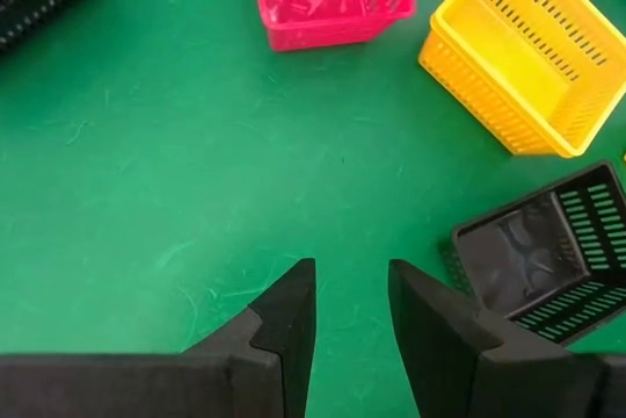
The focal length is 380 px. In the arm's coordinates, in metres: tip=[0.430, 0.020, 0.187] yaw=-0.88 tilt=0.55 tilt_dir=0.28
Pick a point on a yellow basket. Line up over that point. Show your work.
Yellow basket: at (530, 70)
Going straight down, the gripper lands at: (274, 273)
Offset right in the picture ≈ 0.237 m
Offset up in the picture ≈ 0.187 m
Picture right, in the arm's axes = (cos(yaw), sin(yaw)) = (cos(-0.88), sin(-0.88)) = (0.637, -0.771)
Picture up, in the arm's axes = (-sin(yaw), cos(yaw)) = (0.771, 0.637)
Move = offset right × picture right + offset up × picture up = 0.237 × (0.637, -0.771) + 0.187 × (0.771, 0.637) = (0.295, -0.064) m
Goal = tip + move = (0.430, 0.020) + (0.295, -0.064) = (0.725, -0.044) m
Distance to move = √(0.295² + (-0.064)²) = 0.302 m
Already lined up (within 0.02 m)? 0.302 ≥ 0.02, so no
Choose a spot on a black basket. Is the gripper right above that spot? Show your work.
Black basket: at (553, 250)
Going straight down, the gripper lands at: (274, 273)
Offset right in the picture ≈ 0.254 m
Offset up in the picture ≈ 0.018 m
Picture right, in the arm's axes = (cos(yaw), sin(yaw)) = (cos(-0.88), sin(-0.88)) = (0.637, -0.771)
Picture up, in the arm's axes = (-sin(yaw), cos(yaw)) = (0.771, 0.637)
Move = offset right × picture right + offset up × picture up = 0.254 × (0.637, -0.771) + 0.018 × (0.771, 0.637) = (0.176, -0.184) m
Goal = tip + move = (0.430, 0.020) + (0.176, -0.184) = (0.606, -0.164) m
Distance to move = √(0.176² + (-0.184)²) = 0.255 m
Lined up (within 0.02 m)? 0.255 ≥ 0.02, so no
